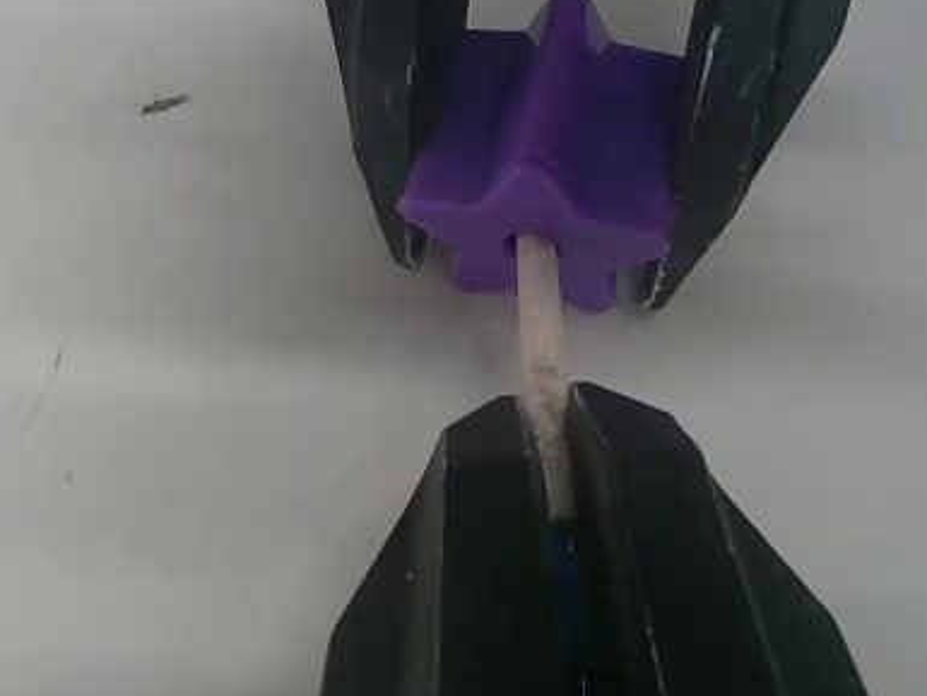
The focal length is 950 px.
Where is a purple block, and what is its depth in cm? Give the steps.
Pixel: (554, 145)
Opposite edges: (437, 122), (672, 163)
Size in pixels = √((672 − 437)² + (163 − 122)²) = 239 px
True size ≈ 2.9 cm
Distance = focal length × true size ÷ size in pixels = 950 × 2.9 ÷ 239 = 11.5 cm
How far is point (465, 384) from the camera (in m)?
0.12
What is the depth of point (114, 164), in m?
0.15
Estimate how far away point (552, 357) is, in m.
0.10
